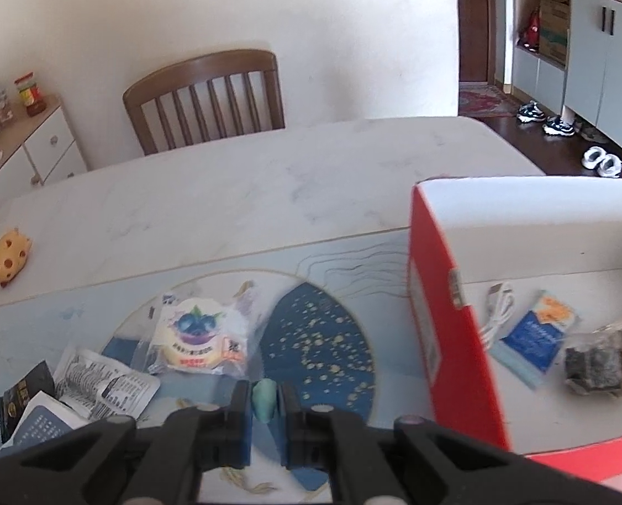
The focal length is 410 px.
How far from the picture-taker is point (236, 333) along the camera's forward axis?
0.302 m

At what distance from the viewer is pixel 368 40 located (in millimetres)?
1149

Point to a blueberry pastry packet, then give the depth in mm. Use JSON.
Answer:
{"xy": [198, 339], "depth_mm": 297}

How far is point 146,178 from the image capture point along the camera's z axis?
1.907 feet

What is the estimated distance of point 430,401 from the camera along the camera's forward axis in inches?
10.92

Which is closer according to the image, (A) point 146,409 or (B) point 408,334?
(A) point 146,409

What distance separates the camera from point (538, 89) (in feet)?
7.829

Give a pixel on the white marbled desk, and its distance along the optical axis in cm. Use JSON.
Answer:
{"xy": [220, 176], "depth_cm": 55.2}

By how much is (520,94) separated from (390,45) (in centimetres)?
204.0

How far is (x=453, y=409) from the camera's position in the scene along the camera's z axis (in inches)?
8.72

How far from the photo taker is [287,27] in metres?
1.096

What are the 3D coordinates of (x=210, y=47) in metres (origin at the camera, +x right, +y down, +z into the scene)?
(-0.283, -0.622, 1.098)

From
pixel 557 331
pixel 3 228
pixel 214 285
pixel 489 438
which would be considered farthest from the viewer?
pixel 3 228

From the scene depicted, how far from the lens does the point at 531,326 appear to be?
29.7 centimetres

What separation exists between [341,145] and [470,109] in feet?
7.729

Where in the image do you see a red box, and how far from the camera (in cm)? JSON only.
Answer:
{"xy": [452, 336], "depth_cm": 22.7}

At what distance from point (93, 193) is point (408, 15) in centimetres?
105.7

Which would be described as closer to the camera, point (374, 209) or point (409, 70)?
point (374, 209)

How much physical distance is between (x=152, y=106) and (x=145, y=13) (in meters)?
0.296

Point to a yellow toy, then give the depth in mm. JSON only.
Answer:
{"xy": [10, 262], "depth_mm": 424}

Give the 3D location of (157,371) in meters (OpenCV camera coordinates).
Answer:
(-0.125, 0.096, 0.309)
